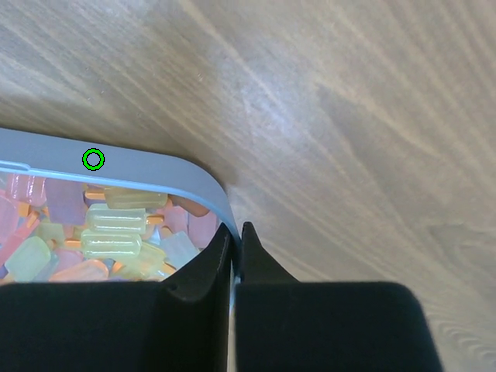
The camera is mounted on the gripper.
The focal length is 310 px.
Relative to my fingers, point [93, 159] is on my left.
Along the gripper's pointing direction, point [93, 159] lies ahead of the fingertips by one centimetre.
